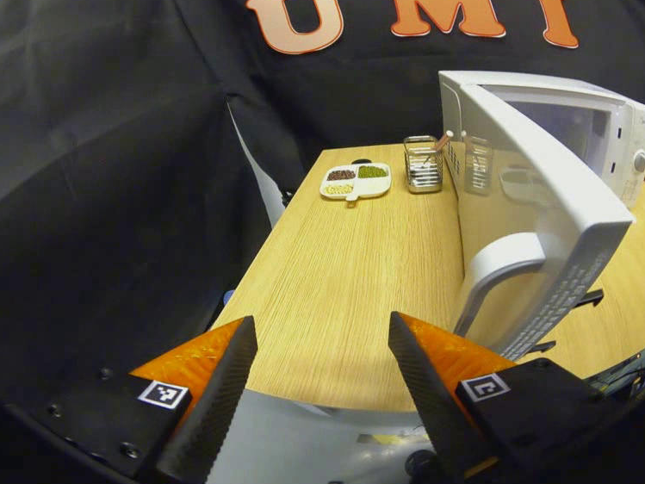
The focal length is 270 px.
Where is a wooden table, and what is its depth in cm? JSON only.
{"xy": [356, 269], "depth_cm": 40.5}
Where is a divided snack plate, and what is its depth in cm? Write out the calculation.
Pixel: (356, 180)
Endpoints: (319, 189), (391, 174)
Size in pixels = √((391 − 319)² + (189 − 174)²) = 74 px
True size ≈ 17.7 cm
Distance from the camera = focal length × true size ÷ size in pixels = 270 × 17.7 ÷ 74 = 64.6 cm
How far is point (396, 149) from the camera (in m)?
0.80
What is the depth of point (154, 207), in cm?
66.5
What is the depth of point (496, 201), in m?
0.21
